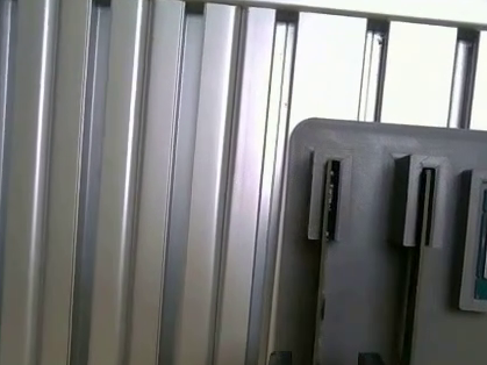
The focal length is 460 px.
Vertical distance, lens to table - 20.4 centimetres
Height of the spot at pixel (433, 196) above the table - 3.1 centimetres
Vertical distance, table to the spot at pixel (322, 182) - 3.0 centimetres
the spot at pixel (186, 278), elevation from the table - 0.0 centimetres
